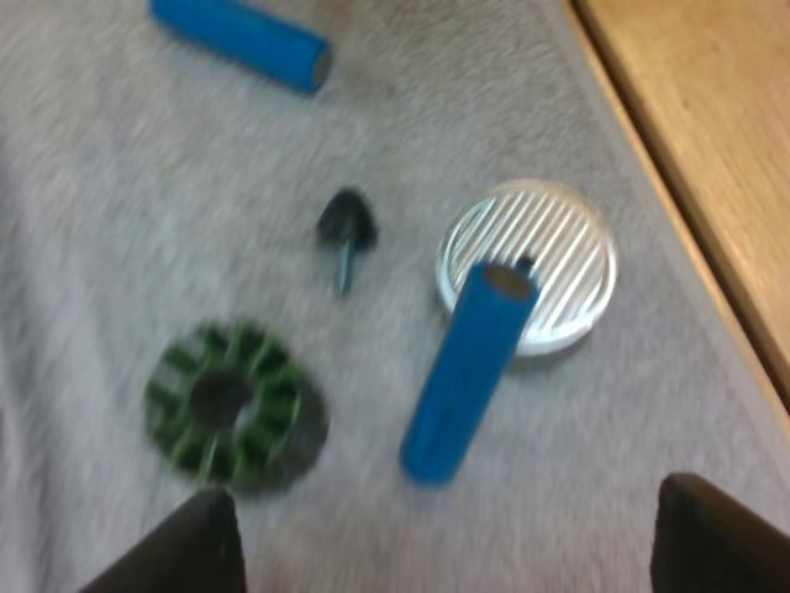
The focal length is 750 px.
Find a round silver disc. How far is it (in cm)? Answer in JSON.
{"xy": [541, 221], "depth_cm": 20.2}
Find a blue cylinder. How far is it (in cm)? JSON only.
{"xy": [498, 299], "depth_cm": 17.1}
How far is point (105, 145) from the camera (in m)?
0.251
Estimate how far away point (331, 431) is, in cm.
21.6
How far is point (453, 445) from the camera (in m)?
0.197
